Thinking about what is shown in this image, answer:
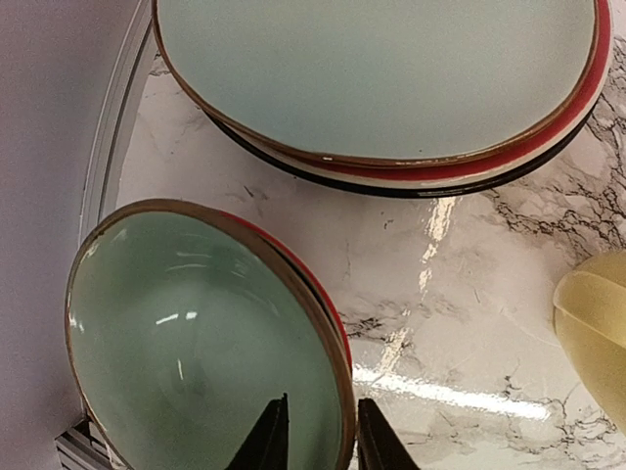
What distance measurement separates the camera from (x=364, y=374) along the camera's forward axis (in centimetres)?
16.4

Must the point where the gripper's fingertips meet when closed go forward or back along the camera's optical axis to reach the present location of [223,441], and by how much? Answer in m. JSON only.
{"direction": "forward", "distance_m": 0.034}

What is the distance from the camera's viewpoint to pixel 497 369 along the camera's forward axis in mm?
153

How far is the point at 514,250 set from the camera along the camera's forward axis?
0.474 feet

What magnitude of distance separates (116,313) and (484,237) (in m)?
0.172

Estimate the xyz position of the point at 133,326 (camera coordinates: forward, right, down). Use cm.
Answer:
(12.8, -8.3, 3.8)

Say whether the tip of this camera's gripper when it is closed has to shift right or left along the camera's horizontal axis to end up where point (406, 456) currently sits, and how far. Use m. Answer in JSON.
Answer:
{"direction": "right", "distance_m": 0.018}

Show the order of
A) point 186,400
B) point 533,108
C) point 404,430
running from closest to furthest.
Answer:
point 533,108 < point 186,400 < point 404,430

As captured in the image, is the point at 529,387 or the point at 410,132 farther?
the point at 529,387

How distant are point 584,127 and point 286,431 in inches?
7.69

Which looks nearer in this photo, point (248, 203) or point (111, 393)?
point (111, 393)

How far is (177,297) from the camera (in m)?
0.137

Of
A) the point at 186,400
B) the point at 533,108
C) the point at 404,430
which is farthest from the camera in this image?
the point at 404,430

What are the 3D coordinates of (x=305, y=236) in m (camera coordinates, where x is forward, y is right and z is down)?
(0.159, -0.007, -0.002)

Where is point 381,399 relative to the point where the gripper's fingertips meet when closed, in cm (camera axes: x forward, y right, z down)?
(7.1, 3.3, 3.3)

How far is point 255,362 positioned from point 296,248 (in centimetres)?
5.8

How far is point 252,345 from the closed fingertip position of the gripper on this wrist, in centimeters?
5.6

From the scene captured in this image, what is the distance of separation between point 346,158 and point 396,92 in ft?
0.105

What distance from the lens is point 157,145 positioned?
0.544 ft

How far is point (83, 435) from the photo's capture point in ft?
0.789

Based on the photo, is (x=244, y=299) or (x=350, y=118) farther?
(x=244, y=299)

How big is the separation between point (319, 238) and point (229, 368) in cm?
7.5

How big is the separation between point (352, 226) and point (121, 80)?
0.194 metres

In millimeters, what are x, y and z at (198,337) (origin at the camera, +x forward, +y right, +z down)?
(144, -57, 45)

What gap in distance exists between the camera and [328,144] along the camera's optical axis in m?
0.108

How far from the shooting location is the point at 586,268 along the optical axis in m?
0.133

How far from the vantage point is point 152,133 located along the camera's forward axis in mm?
166
